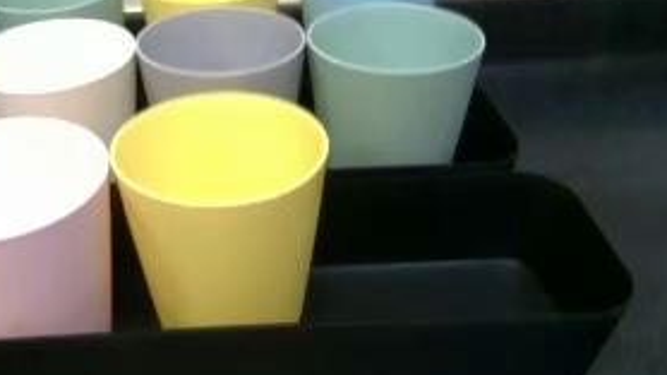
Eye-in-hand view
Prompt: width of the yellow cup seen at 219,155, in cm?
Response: That'd be about 6.4 cm.

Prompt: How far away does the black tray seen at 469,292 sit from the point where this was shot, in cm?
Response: 33.3 cm or so.

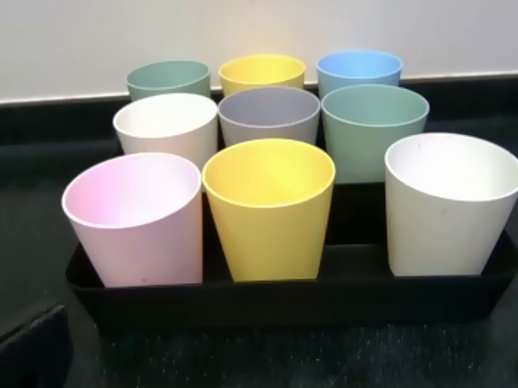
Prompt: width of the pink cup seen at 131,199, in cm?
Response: That'd be about 6.7 cm.

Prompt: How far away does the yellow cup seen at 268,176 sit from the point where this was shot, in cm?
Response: 30.8 cm or so.

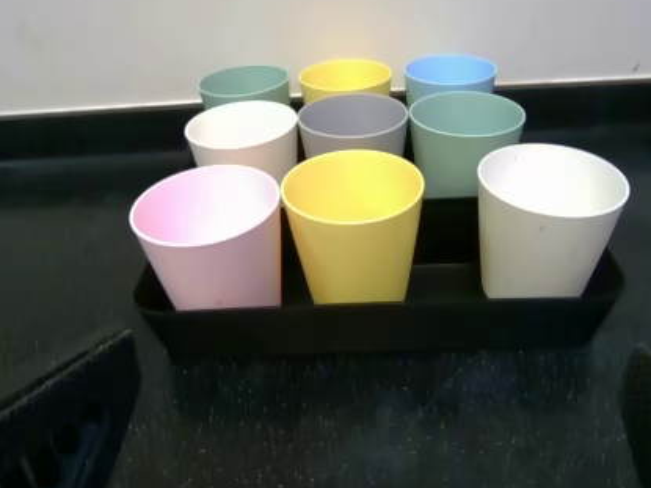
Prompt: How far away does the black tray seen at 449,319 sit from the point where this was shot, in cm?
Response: 27.3 cm or so.

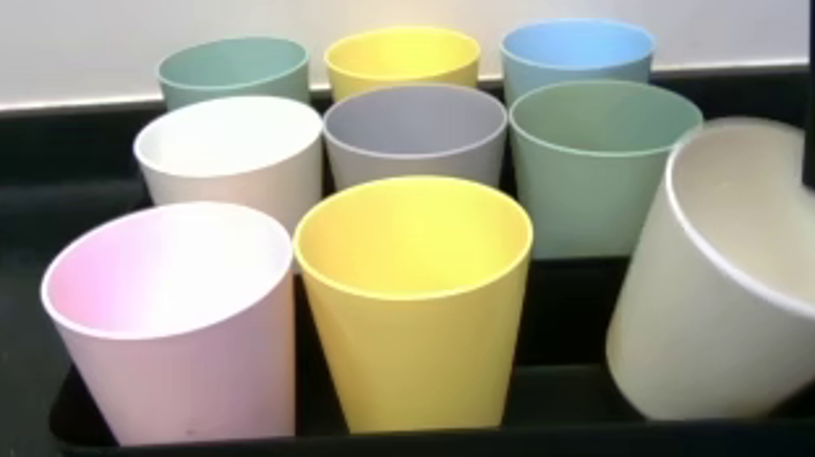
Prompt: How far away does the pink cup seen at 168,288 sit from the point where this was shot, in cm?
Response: 29.1 cm or so.

